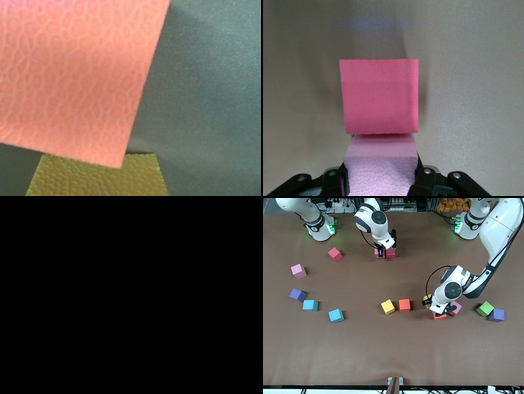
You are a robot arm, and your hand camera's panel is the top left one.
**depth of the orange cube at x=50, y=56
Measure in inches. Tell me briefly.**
The orange cube at x=50, y=56 appears at a camera distance of 3.5 inches.

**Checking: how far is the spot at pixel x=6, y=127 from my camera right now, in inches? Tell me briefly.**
The distance from the camera to the spot at pixel x=6, y=127 is 3.7 inches.

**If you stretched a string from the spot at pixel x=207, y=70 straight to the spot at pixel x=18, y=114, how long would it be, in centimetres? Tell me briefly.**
The spot at pixel x=207, y=70 and the spot at pixel x=18, y=114 are 9.7 centimetres apart.

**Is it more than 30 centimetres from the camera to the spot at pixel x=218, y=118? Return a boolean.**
False

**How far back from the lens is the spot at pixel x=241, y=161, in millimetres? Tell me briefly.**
The depth of the spot at pixel x=241, y=161 is 172 millimetres.

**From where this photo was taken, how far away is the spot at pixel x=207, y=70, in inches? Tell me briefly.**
The spot at pixel x=207, y=70 appears at a camera distance of 6.2 inches.

